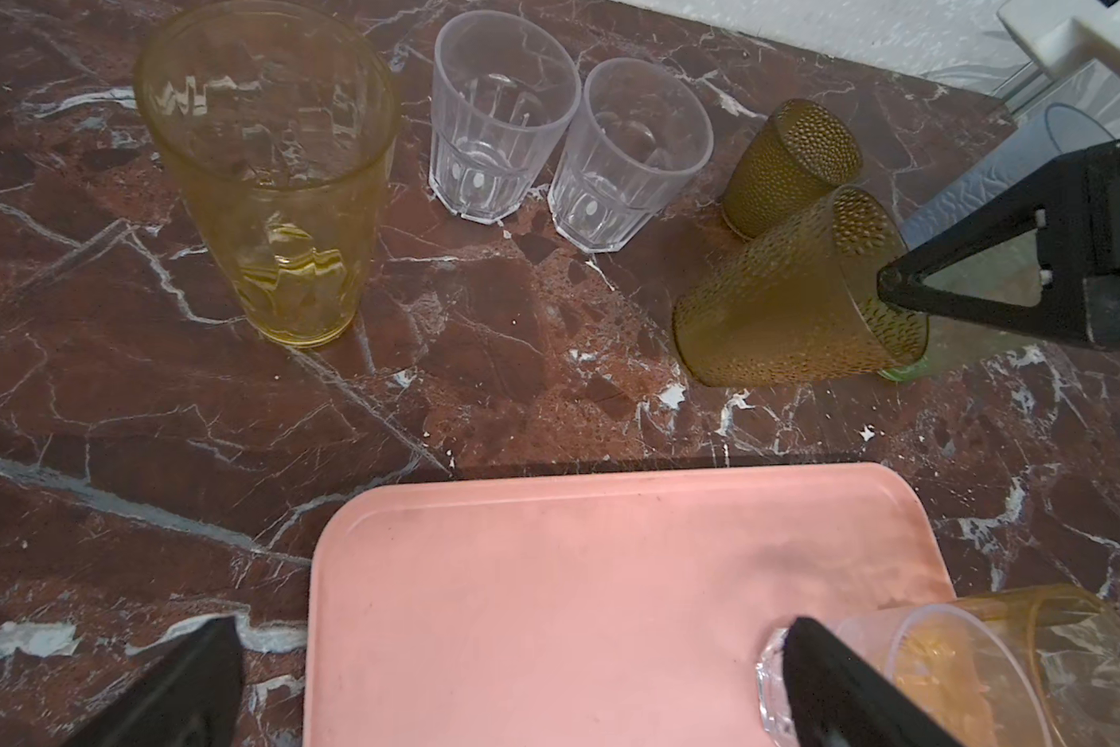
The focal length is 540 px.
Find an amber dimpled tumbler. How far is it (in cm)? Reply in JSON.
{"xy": [263, 87], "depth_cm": 21.0}
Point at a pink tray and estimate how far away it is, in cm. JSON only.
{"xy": [539, 622], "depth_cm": 27.1}
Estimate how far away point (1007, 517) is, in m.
0.40
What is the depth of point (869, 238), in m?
0.26
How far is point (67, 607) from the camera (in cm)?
22.4
